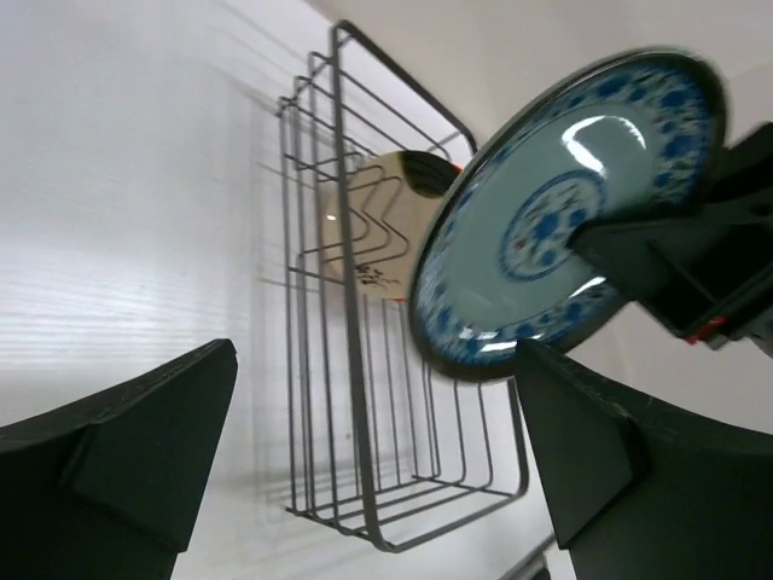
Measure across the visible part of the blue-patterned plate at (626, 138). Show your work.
Physical size ≈ 13.6 cm
Edges: (447, 374), (673, 50)
Apparent size = √((673 - 447)² + (374 - 50)²) = 395 px
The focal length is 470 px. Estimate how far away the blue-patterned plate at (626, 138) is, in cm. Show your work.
Depth = focal length · physical size / apparent size = 470 · 13.6 / 395 = 16.2 cm
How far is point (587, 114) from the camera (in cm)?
15.7
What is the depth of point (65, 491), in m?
0.07
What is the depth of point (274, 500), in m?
0.35
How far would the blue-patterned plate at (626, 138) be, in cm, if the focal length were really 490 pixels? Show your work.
Depth = focal length · physical size / apparent size = 490 · 13.6 / 395 = 16.9 cm
